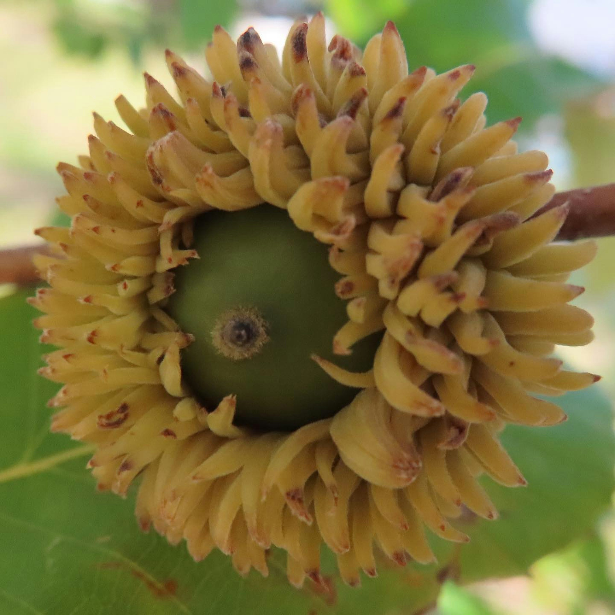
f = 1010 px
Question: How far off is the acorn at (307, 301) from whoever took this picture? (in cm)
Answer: about 7.0 centimetres

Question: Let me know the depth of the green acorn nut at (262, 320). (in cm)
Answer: about 7.0 centimetres

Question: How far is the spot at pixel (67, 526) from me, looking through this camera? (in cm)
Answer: about 8.7 centimetres

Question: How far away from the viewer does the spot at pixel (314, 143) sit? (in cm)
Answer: about 6.9 centimetres

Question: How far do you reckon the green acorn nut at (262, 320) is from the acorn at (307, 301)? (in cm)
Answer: about 0.3 centimetres

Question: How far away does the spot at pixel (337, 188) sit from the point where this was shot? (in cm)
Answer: about 6.6 centimetres

